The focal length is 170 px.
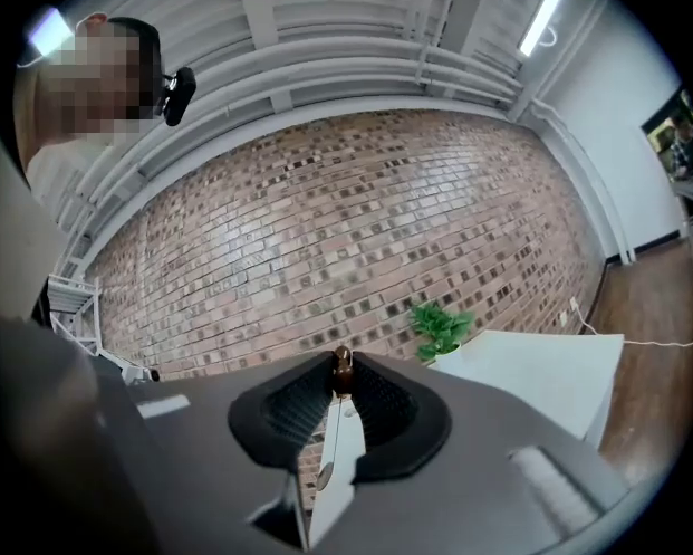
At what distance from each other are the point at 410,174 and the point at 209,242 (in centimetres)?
115.4

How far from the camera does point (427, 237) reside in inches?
29.66

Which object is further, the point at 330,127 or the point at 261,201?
the point at 330,127

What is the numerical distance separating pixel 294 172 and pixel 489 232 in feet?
3.759

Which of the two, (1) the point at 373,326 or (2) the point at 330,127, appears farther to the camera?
(2) the point at 330,127

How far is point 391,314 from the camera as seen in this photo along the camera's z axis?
686mm

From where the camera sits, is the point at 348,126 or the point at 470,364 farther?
the point at 348,126

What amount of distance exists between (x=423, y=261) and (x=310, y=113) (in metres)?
1.302

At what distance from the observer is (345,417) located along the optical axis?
1.666 feet

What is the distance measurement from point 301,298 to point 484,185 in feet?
4.261

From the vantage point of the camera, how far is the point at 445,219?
0.775 meters

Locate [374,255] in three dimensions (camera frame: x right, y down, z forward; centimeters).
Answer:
(12.3, -9.8, 73.0)

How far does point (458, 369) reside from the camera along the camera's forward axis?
0.494m

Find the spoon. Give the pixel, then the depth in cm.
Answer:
[342,373], 9.4 cm

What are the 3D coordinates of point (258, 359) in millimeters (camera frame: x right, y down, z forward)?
(-375, 353, 640)

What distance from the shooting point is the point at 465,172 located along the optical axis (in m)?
0.851

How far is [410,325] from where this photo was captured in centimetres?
67.9

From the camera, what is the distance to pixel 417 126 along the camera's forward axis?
0.926 metres
